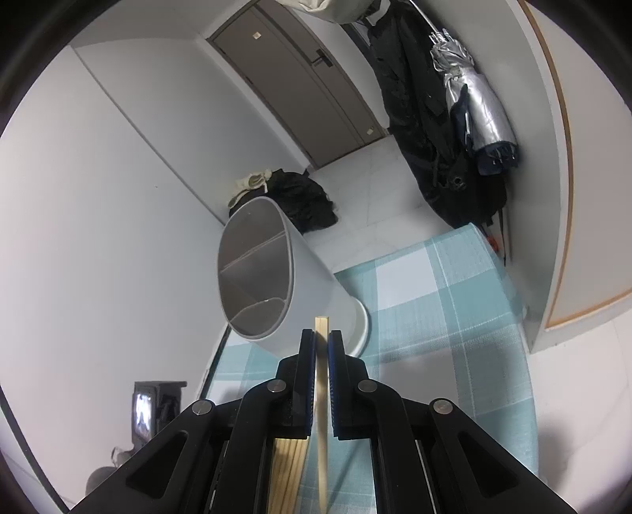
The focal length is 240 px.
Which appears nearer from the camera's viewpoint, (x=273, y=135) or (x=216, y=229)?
(x=216, y=229)

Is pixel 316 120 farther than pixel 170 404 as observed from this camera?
Yes

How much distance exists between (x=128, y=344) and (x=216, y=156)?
1312 mm

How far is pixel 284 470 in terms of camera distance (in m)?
0.194

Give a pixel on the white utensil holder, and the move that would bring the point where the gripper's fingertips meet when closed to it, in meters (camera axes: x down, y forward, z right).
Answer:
[253,273], offset (-0.037, 0.116, -0.073)

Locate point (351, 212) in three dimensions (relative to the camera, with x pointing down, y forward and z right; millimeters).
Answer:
(-368, 1411, 170)

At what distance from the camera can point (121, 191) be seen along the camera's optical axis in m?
0.837

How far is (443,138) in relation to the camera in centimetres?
30.8

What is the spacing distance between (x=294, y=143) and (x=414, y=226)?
1872 mm

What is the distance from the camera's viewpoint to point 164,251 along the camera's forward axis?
101.4 centimetres

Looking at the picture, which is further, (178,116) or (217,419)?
(178,116)

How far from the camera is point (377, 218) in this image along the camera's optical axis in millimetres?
1209

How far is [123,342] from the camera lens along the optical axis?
740 mm

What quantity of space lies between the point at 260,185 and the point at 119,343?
109.3 cm

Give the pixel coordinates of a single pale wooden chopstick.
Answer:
(321, 380)

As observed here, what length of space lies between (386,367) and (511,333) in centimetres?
12.8

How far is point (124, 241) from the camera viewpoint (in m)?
0.838

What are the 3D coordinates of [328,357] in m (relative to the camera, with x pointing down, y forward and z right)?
(0.036, 0.101, 0.003)

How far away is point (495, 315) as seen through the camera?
185mm
